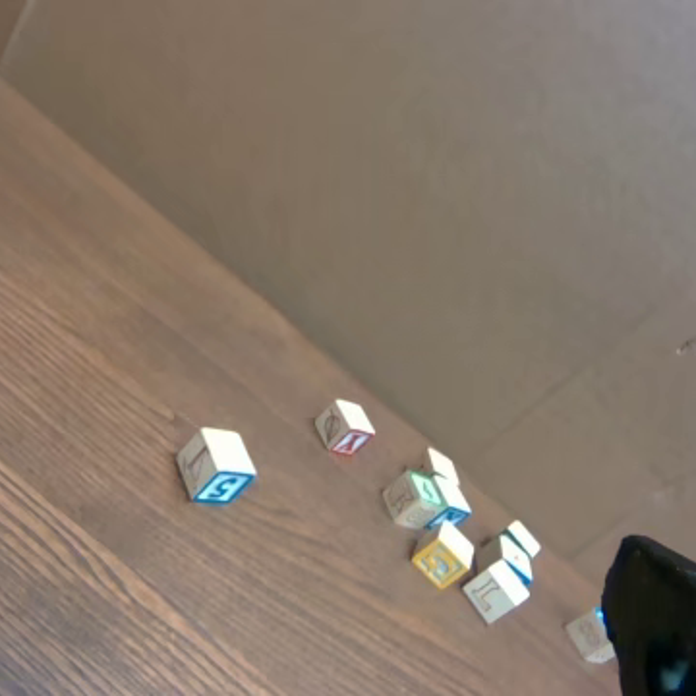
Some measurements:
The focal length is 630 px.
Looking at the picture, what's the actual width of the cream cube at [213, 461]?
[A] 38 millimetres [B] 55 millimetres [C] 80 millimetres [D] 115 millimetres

A

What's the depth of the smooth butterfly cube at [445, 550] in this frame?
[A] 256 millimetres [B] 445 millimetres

B

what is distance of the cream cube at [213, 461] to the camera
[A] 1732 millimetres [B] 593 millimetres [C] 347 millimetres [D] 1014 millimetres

C

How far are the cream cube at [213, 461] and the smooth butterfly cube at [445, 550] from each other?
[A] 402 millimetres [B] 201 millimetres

B

